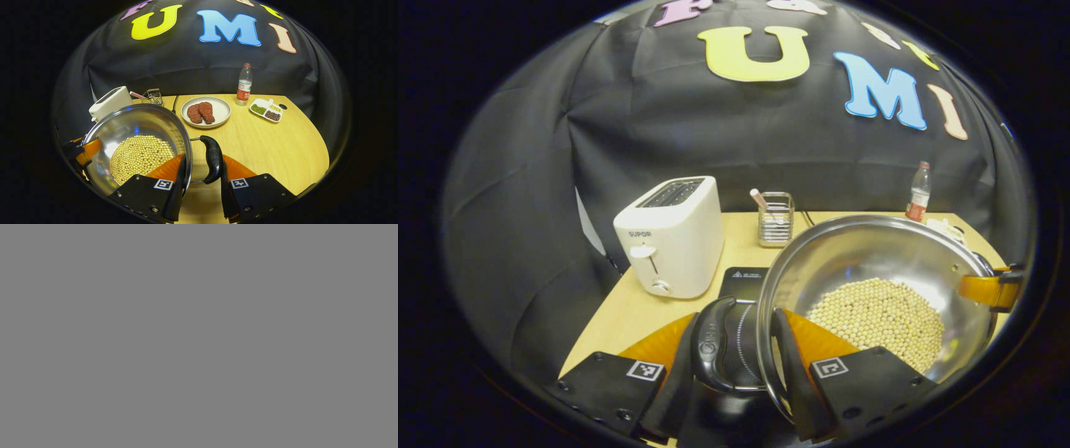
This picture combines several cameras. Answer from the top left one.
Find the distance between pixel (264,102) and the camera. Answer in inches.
17.6 in

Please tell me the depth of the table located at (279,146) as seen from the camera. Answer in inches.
9.7 in

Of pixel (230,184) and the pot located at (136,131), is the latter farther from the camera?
Yes

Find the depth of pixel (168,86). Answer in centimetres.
56.1 cm

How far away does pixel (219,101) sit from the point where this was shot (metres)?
0.472 m

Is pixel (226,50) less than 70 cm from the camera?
Yes

